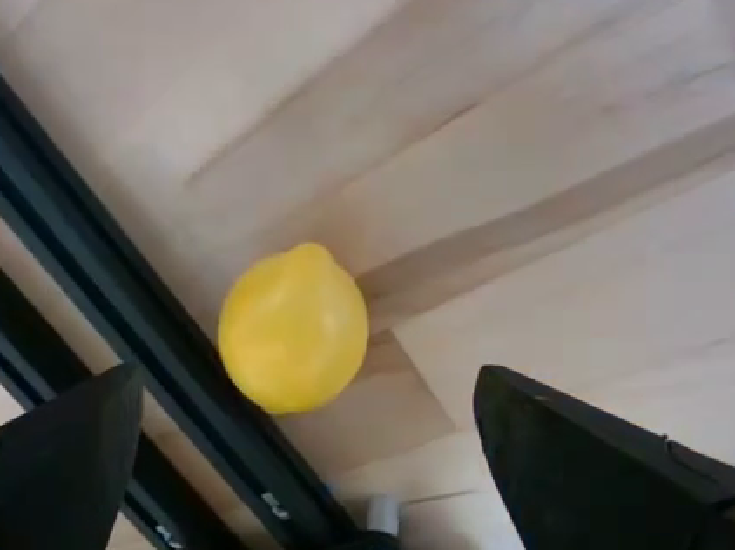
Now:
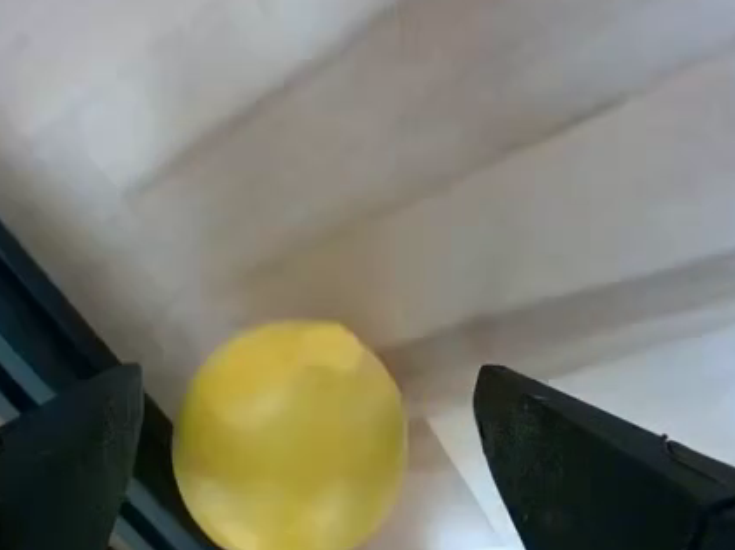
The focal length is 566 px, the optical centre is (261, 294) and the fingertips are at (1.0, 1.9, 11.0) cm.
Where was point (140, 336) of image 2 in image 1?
[195, 279]
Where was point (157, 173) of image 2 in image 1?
[204, 166]
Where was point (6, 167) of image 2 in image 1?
[108, 169]
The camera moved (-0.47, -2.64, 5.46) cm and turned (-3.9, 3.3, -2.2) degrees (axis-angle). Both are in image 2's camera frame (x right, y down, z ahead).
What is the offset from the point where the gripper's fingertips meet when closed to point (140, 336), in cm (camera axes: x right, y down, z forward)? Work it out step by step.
Same point in image 1: (195, 279)
Lens distortion: small
Without the rotation = (195, 279) rotated by (3.9, -3.3, 2.2) degrees = (163, 237)
Parallax in y = 237 - 336 = -99 px
Pixels from centre = 237 - 294 = -57 px
Depth = (focal length * move down - pixels from centre * move ahead) / parallax = (566 * (-2.64) - (-57) * 5.46) / (-99) = (-1494.24 - (-311.22)) / (-99) = -1183.02 / (-99) = 11.9 cm
Right of the camera = (x - centre x) * depth / focal length = (140 - 261) * 11.9 / 566 = -2.5 cm
Down from the camera = (y - centre y) * depth / focal length = (336 - 294) * 11.9 / 566 = 0.9 cm
From the fingertips = (right, down, depth) - fingertips = (-2.5, 0.9, 11.9) - (1.0, 1.9, 11.0) = (-3.5, -1.0, 0.9) cm
Would closing now pinch that exact spot? maybe
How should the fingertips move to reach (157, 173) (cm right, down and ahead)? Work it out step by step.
Same point in image 1: (204, 166)
Lens distortion: small
Without the rotation = (204, 166) rotated by (3.9, -3.3, 2.2) degrees = (175, 121)
Parallax in y = 121 - 173 = -52 px
Pixels from centre = 121 - 294 = -173 px
Depth = (focal length * move down - pixels from centre * move ahead) / parallax = (566 * (-2.64) - (-173) * 5.46) / (-52) = (-1494.24 - (-944.58)) / (-52) = -549.66 / (-52) = 10.6 cm
Right of the camera = (x - centre x) * depth / focal length = (157 - 261) * 10.6 / 566 = -1.9 cm
Down from the camera = (y - centre y) * depth / focal length = (173 - 294) * 10.6 / 566 = -2.3 cm
From the fingertips = (right, down, depth) - fingertips = (-1.9, -2.3, 10.6) - (1.0, 1.9, 11.0) = (-2.9, -4.2, -0.4) cm
Would closing now pinch that exact spot? no
